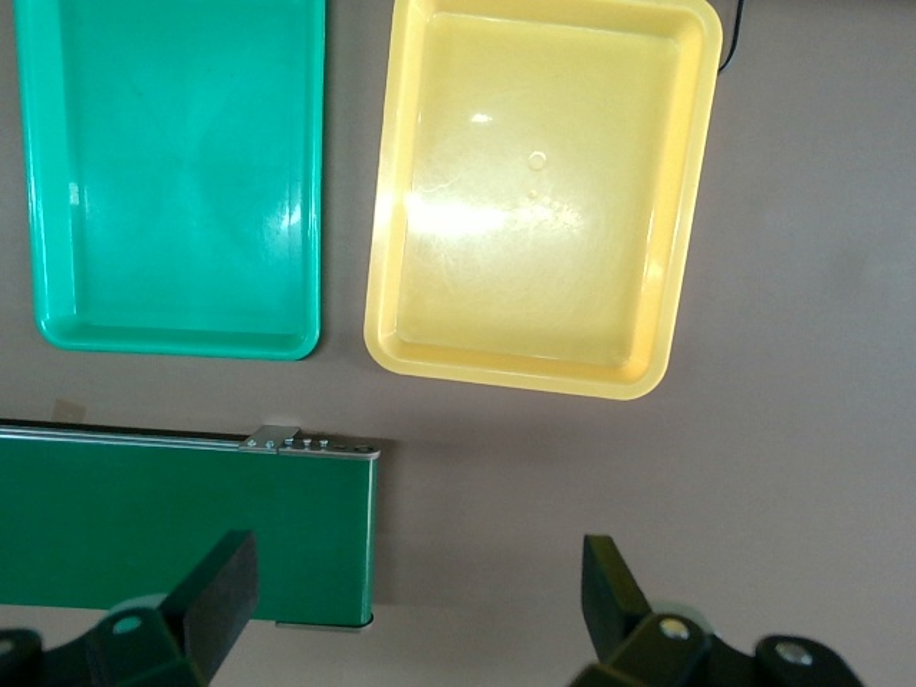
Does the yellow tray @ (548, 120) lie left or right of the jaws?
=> I'd say right.
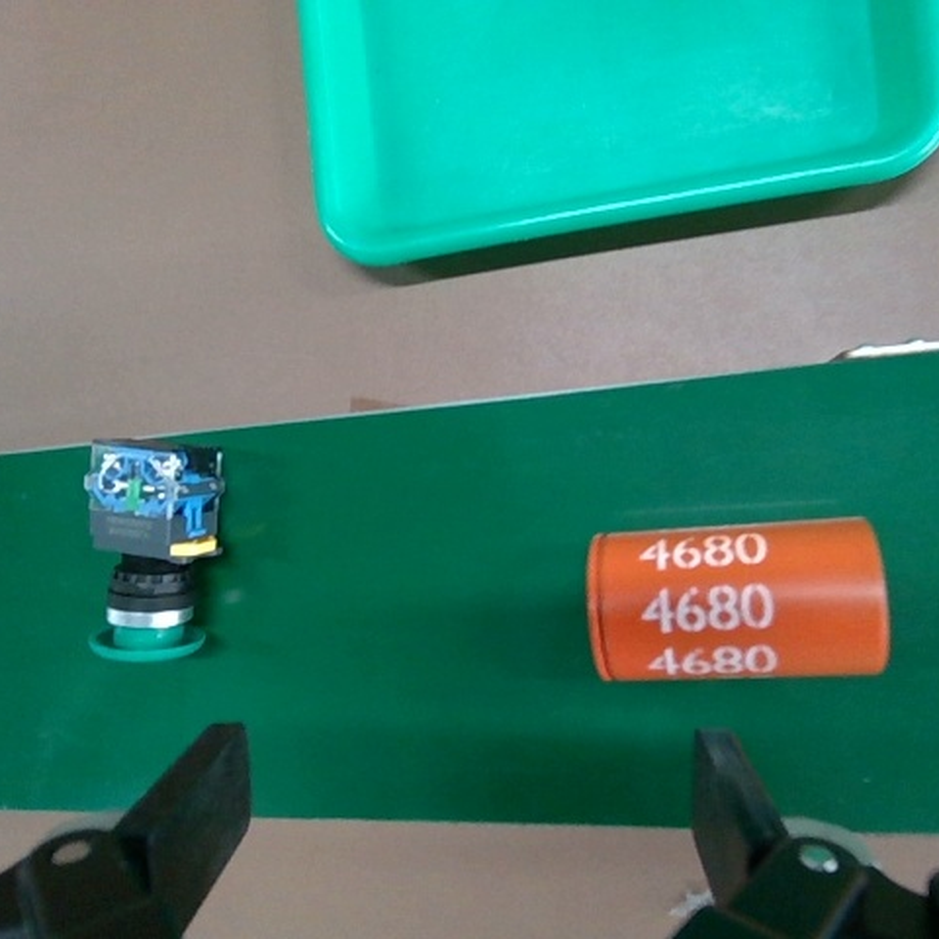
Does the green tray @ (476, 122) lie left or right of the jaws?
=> I'd say left.
